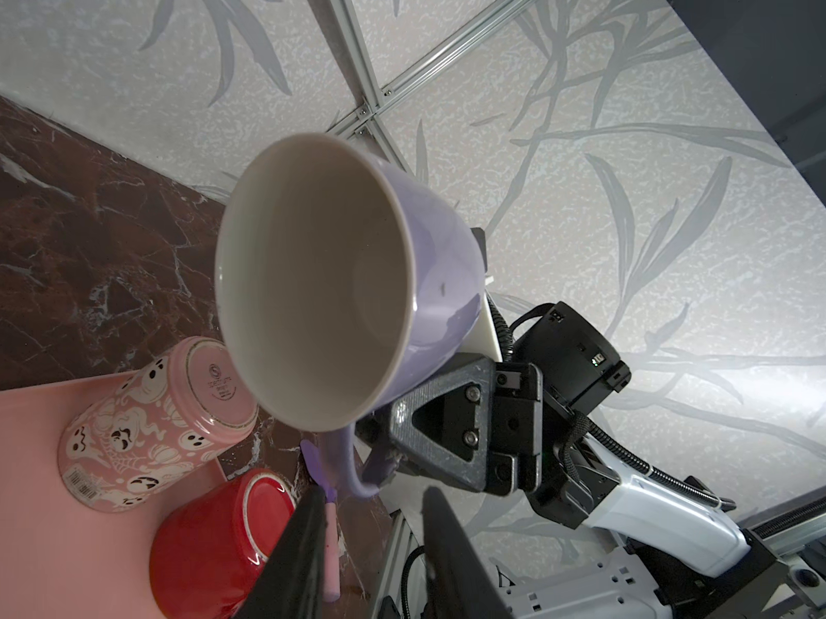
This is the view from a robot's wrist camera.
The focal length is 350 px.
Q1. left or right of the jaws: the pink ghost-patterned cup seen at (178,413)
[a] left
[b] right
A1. a

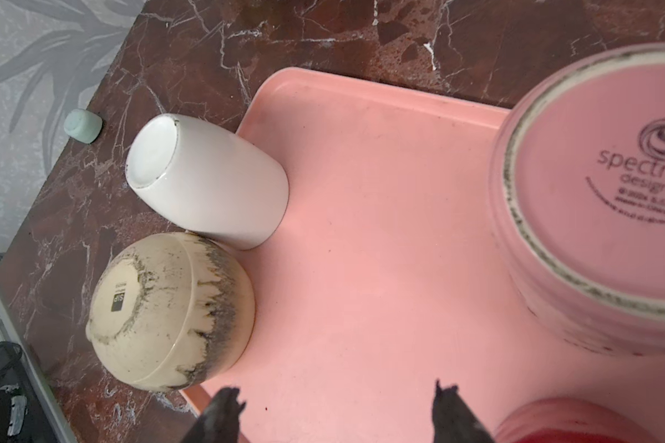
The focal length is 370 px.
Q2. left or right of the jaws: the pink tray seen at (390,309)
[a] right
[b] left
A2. a

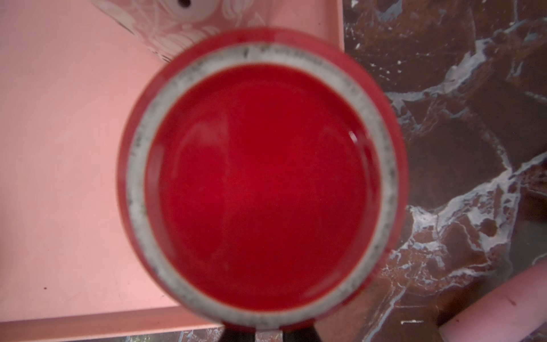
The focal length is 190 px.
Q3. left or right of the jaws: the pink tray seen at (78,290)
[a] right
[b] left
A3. b

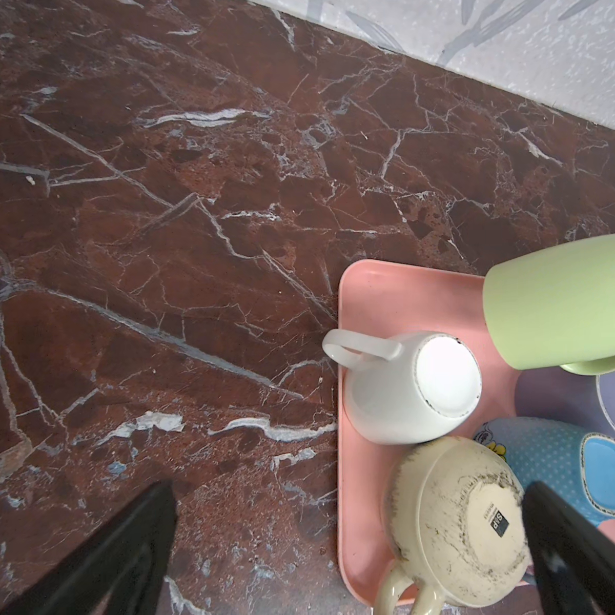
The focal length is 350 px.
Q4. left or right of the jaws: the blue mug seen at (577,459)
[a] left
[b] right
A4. b

